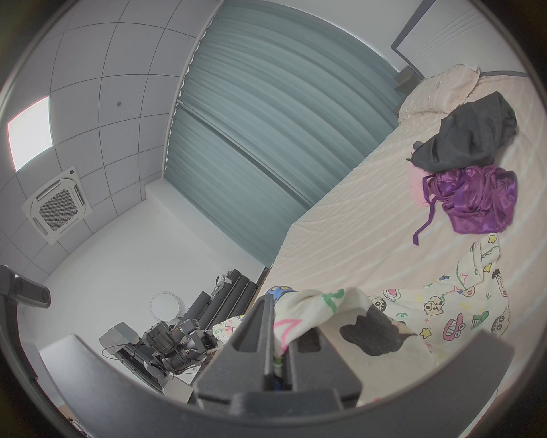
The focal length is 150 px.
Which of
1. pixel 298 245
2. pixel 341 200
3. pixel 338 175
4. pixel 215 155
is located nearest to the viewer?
pixel 341 200

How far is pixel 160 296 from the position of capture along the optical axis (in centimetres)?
183.4

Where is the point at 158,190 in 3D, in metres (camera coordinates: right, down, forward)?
(-2.288, -0.565, 2.459)

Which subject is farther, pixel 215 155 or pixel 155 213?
pixel 155 213

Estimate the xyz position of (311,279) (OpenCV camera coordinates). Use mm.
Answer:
(174, 273, 637)

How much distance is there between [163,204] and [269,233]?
6.827 feet

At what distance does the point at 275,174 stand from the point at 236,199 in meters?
0.766

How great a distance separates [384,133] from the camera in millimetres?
1078

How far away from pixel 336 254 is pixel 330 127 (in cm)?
127.7

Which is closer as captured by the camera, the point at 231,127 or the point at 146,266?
the point at 231,127

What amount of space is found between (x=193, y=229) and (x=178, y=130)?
1.726m

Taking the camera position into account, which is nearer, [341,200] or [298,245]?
[341,200]

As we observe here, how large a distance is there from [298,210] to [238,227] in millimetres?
1147

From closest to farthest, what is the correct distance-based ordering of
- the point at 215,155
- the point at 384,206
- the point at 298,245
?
the point at 384,206 → the point at 298,245 → the point at 215,155

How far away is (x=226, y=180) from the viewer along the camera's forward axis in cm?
207.3

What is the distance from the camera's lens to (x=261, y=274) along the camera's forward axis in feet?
8.845

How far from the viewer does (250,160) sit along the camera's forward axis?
1772 mm

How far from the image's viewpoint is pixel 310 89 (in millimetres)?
1120

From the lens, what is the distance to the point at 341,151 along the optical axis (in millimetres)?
1342

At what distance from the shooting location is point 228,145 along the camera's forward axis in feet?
5.781

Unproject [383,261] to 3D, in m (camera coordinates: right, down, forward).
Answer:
(0.325, 0.123, 0.361)

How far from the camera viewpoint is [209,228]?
265.7 cm

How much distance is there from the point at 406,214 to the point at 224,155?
2042 millimetres
